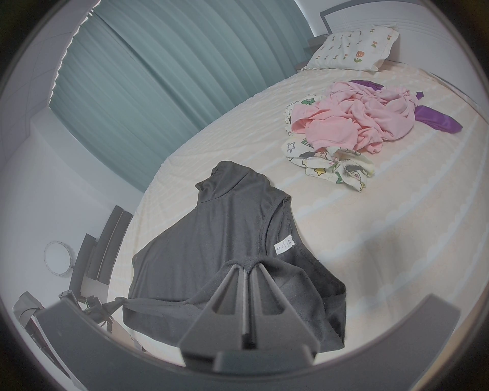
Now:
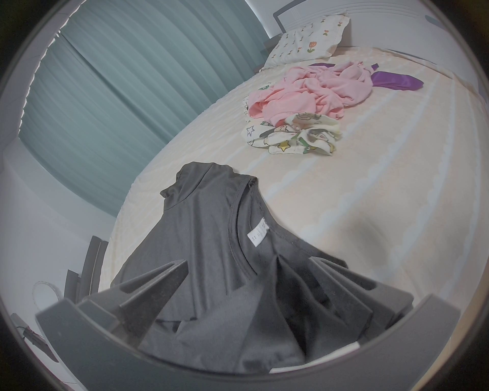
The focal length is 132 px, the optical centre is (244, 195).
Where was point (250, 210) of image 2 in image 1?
[280, 224]
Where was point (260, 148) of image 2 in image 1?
[298, 166]
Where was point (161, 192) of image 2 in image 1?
[196, 185]
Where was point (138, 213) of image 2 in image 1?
[168, 196]
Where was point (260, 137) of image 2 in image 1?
[300, 157]
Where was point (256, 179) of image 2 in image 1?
[290, 197]
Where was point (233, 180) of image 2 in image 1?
[269, 194]
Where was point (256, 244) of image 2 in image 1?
[278, 253]
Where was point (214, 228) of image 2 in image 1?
[246, 232]
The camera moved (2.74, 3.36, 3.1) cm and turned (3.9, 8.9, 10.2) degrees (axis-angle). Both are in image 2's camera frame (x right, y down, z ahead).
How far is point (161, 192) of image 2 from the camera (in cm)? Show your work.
Same point in image 1: (196, 185)
Lens distortion: too large to triangulate
Depth ≈ 34.9 cm
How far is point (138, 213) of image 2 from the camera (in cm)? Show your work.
Same point in image 1: (168, 196)
Lens distortion: too large to triangulate
Depth ≈ 47.7 cm
